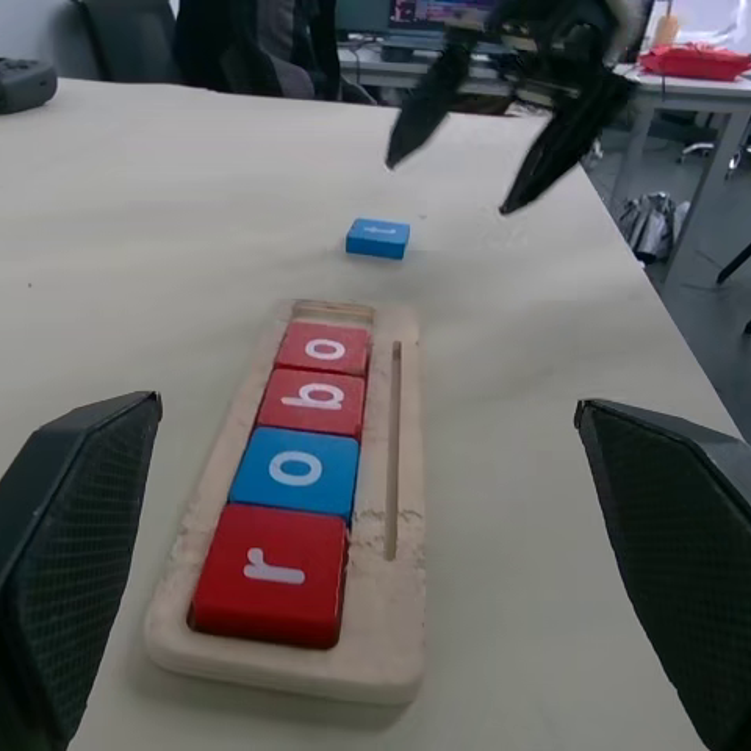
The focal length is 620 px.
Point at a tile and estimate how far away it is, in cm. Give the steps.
Pixel: (273, 571)
Edge pixels: (204, 566), (341, 584)
Size in pixels = √((341 - 204)² + (584 - 566)²) = 138 px
Real size ≈ 3.0 cm
Depth = focal length × real size / size in pixels = 620 × 3.0 / 138 = 13.5 cm
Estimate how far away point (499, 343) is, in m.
0.248
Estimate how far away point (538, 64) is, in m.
0.276
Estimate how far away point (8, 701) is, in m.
0.060
